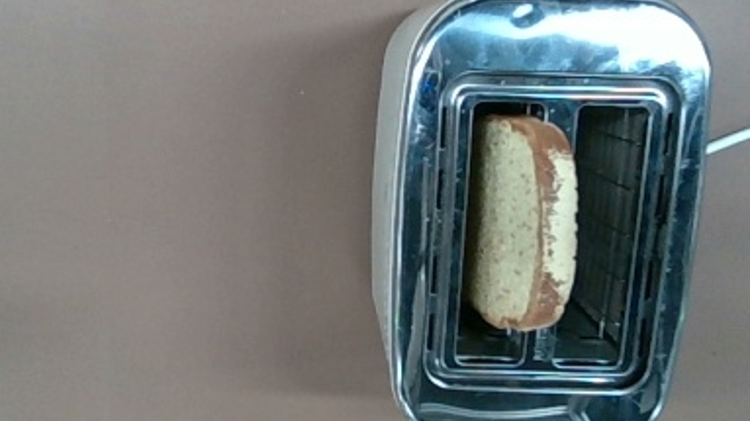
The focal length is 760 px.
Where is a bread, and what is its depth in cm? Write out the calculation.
Location: (521, 175)
Edges: (517, 329), (524, 116)
Size in the image = √((524 − 517)² + (329 − 116)²) = 213 px
True size ≈ 10.2 cm
Depth = focal length × true size ÷ size in the image = 760 × 10.2 ÷ 213 = 36.4 cm
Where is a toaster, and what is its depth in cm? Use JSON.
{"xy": [606, 63], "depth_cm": 36.5}
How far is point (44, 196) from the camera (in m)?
0.574
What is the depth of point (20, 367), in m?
0.603
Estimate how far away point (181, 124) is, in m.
0.560
